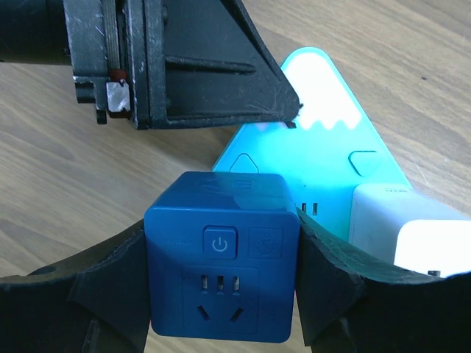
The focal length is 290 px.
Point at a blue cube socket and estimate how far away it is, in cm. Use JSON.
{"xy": [221, 257], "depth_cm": 10.8}
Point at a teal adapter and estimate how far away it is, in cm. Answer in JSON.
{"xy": [324, 147], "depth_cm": 15.9}
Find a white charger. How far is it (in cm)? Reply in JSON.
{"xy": [405, 229], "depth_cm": 10.7}
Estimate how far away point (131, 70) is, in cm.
8.8
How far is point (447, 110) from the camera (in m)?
0.180
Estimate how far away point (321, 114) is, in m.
0.156
